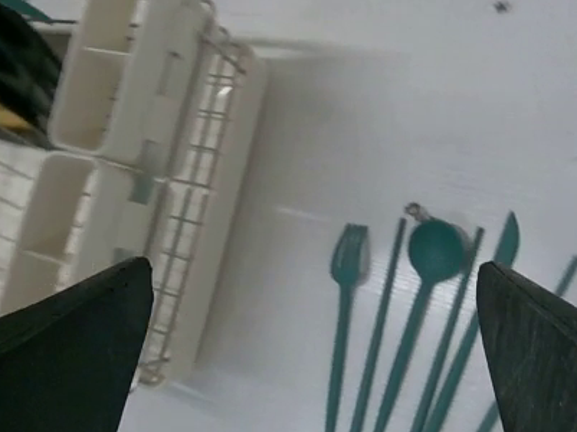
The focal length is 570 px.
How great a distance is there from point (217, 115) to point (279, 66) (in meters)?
0.087

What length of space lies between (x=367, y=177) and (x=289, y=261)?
3.67 inches

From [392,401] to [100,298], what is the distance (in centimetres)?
32.4

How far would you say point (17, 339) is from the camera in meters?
0.094

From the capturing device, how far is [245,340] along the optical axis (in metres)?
0.474

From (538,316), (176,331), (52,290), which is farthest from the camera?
(176,331)

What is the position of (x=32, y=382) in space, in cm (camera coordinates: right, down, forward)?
(-4.2, 2.7, 9.6)

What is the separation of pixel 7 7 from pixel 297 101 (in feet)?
0.782

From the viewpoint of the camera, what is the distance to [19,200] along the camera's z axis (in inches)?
23.89

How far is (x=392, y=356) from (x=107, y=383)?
313 millimetres

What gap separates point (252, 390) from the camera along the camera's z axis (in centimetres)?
46.3

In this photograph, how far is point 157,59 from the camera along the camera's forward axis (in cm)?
35.4

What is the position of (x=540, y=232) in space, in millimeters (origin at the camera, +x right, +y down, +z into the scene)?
(170, 11, 370)

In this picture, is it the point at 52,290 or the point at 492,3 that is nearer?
the point at 52,290

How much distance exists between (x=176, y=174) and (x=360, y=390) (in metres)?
0.205

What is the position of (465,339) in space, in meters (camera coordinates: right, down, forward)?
(0.122, 0.085, 0.382)

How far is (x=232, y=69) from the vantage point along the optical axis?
0.451 m

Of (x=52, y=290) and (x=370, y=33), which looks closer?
(x=52, y=290)

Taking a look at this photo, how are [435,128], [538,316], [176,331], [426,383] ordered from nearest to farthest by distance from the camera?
[538,316]
[426,383]
[435,128]
[176,331]

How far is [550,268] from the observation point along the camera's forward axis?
14.30 inches

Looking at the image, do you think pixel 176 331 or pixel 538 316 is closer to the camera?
pixel 538 316

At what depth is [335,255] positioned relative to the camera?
17.06 inches

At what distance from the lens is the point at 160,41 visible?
35.3 centimetres
